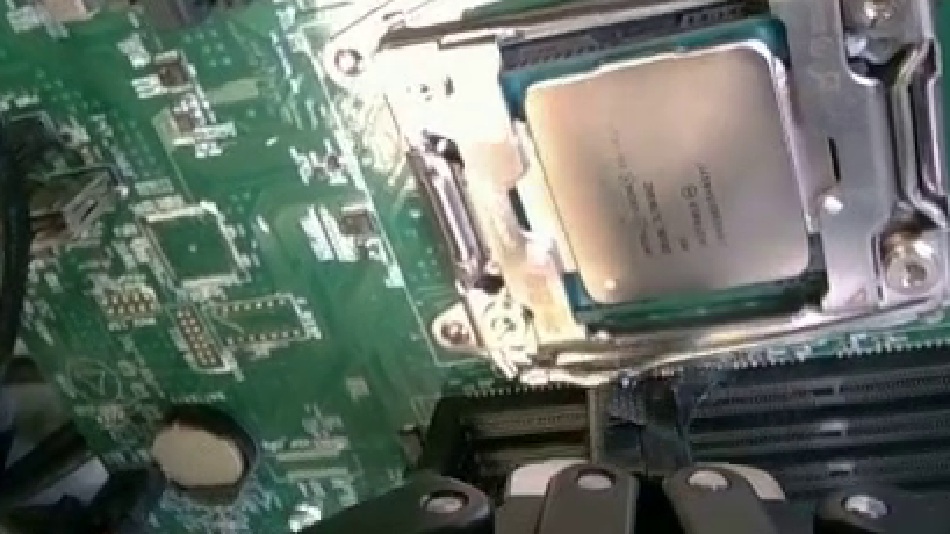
Which way must the green motherboard at <235, 244> move to reach the cpu, left or right?

right

With the gripper fingers opening to 1.6 cm, is the cpu narrow enough to fit between them? Yes or no?

No.

